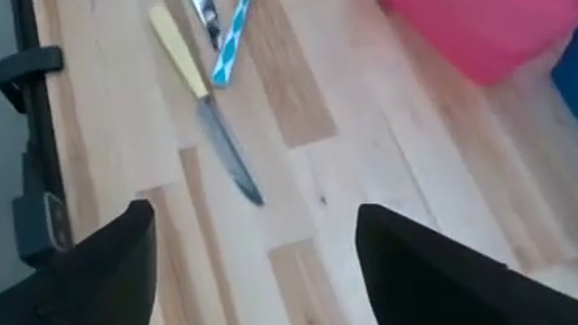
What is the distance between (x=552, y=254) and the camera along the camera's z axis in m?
0.41

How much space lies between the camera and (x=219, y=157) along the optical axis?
42.1 cm

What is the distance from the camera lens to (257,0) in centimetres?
48.9

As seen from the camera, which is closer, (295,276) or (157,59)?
(295,276)

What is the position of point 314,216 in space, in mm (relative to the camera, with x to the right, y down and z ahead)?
(18, 43, 409)

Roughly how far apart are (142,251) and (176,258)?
0.31m

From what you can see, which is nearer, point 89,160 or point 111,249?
point 111,249

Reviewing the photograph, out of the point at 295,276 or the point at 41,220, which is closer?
the point at 41,220

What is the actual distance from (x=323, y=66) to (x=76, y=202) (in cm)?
24.8

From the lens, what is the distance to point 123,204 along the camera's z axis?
1.308ft

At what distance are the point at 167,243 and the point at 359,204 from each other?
0.16 meters

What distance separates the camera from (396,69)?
469 mm

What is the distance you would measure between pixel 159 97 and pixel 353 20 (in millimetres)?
198

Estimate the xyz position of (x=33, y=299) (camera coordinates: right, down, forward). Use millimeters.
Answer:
(-32, 17, 61)

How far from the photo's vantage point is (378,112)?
0.45m

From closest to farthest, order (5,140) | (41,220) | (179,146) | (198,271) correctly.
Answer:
1. (41,220)
2. (198,271)
3. (179,146)
4. (5,140)

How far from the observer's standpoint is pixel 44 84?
43.7 centimetres

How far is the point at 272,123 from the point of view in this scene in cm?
43.8

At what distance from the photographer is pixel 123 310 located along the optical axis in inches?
2.98

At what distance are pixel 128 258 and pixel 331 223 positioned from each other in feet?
1.11

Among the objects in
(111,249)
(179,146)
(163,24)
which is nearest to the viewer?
(111,249)

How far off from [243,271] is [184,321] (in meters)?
0.06

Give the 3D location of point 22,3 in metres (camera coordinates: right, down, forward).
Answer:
(-0.269, -0.160, 0.469)
